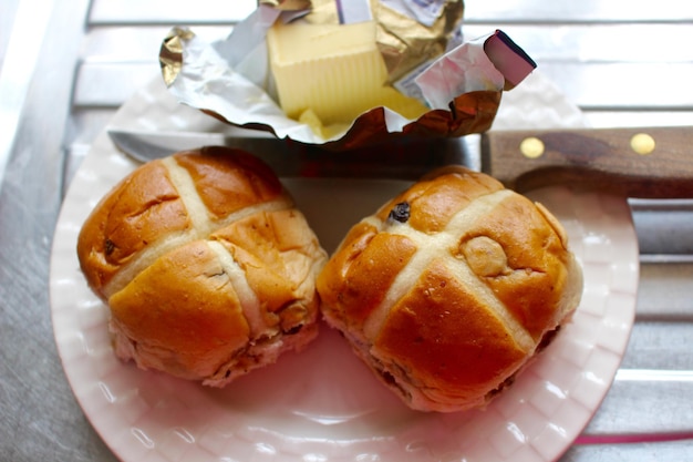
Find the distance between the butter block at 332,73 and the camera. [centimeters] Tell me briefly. From the viewpoint of this photo, the butter block at 332,73 is 33.4 centimeters away.
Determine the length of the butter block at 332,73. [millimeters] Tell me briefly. Along its longest axis, the butter block at 332,73 measures 60 millimeters.
